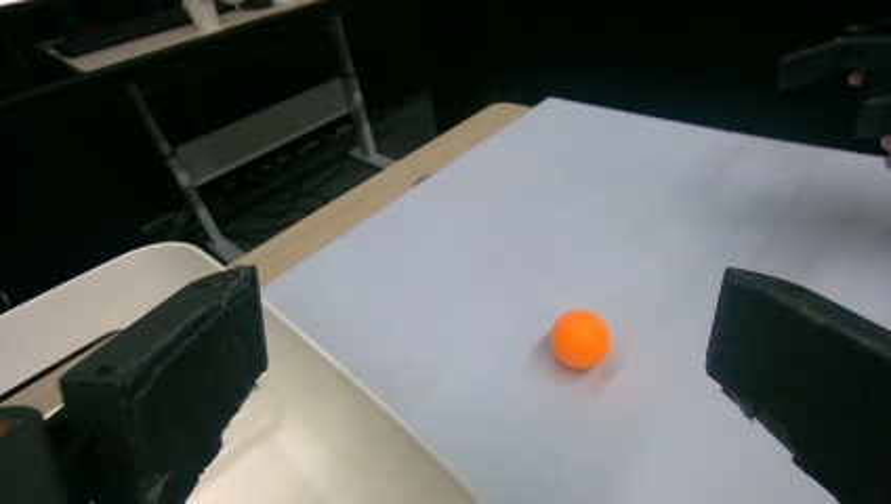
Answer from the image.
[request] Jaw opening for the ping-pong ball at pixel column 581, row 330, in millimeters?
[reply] I'd put it at 38 millimeters.
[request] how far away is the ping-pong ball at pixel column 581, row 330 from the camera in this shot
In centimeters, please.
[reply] Its depth is about 30.8 centimeters.
